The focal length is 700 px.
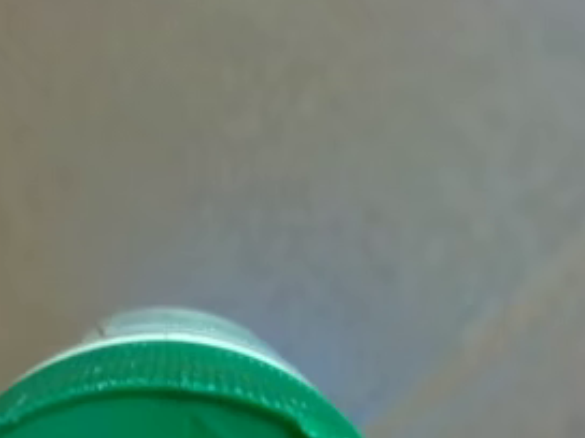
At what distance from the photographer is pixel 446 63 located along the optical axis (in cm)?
23.1

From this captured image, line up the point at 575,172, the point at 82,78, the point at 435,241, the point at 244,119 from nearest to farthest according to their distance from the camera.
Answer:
1. the point at 575,172
2. the point at 435,241
3. the point at 244,119
4. the point at 82,78

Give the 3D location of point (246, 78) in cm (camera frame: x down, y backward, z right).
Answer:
(-5.1, -25.9, -1.8)

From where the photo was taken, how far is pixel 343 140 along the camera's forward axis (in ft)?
0.816

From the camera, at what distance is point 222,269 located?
0.912 ft

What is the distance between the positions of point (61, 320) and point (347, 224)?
0.154 metres

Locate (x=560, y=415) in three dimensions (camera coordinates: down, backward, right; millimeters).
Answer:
(64, -237, 85)

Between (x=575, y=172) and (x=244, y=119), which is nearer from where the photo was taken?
(x=575, y=172)

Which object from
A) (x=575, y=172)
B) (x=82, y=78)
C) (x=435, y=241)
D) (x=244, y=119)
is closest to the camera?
(x=575, y=172)

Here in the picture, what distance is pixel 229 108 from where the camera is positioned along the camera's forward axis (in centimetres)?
26.4

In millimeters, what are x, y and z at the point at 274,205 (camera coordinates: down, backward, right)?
(-5, -264, -8)

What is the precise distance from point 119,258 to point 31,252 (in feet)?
0.180

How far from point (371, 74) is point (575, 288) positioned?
93mm

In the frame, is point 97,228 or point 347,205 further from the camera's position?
point 97,228

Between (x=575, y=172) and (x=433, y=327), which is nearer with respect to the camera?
(x=575, y=172)

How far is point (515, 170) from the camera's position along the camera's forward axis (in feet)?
0.750

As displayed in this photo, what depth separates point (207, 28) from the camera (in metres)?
0.262

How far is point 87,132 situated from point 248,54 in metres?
0.083

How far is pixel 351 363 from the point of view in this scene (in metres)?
0.263

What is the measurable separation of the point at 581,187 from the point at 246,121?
112 mm

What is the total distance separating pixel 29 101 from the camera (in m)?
0.305

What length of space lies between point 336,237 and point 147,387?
19.4 centimetres

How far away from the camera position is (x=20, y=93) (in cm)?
30.6
